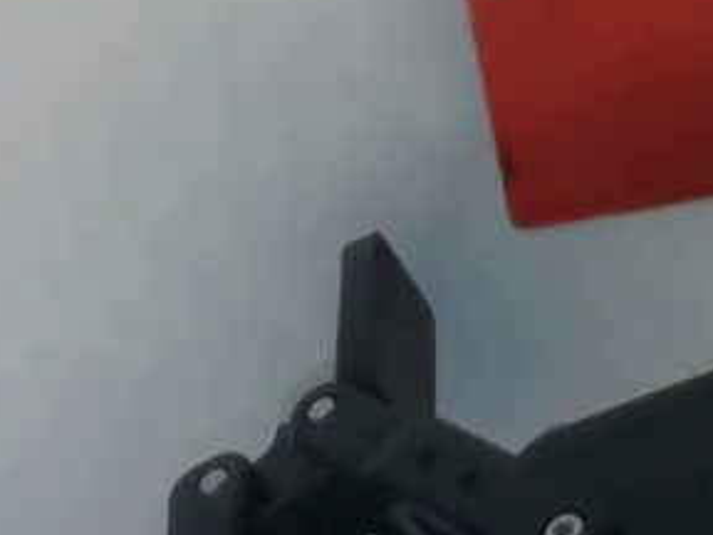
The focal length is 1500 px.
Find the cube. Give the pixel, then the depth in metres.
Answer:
(622, 11), 0.239 metres

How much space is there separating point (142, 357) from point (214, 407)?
0.021m

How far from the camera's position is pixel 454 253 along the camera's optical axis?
33.2cm

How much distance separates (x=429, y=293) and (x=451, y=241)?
0.015m

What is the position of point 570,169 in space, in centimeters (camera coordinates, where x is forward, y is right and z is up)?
(25.7, 3.7, 1.7)

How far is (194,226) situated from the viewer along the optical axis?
0.331 meters

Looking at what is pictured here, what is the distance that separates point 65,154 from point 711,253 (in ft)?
0.462

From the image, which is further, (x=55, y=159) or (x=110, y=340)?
(x=110, y=340)

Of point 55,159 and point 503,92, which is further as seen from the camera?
point 55,159

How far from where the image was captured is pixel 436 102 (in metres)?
0.311

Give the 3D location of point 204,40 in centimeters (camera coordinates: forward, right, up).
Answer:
(30.6, -3.0, 4.5)

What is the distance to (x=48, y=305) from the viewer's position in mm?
345

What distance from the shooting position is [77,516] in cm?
38.2

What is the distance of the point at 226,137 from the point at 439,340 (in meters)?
0.069

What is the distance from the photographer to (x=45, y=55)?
0.310 metres

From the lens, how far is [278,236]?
33.1 centimetres

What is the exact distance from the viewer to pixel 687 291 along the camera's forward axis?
33.6 cm
